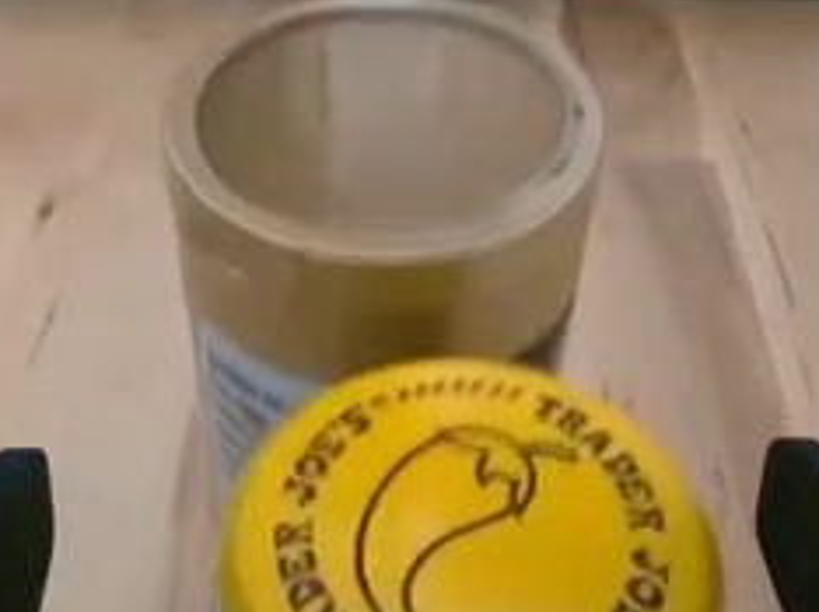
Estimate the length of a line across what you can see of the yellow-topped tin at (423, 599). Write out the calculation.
Actual span ≈ 4.7 cm
Opposite edges: (225, 599), (719, 599)
Span in the image = 719 − 225 = 494 px
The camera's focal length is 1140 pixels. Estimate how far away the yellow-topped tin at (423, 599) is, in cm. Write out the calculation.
Depth = focal length × actual span / span in the image = 1140 × 4.7 / 494 = 10.8 cm
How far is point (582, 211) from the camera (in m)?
0.146
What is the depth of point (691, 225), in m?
0.309
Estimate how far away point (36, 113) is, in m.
0.352
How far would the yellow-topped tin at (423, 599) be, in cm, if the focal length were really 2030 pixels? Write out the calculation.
Depth = focal length × actual span / span in the image = 2030 × 4.7 / 494 = 19.3 cm
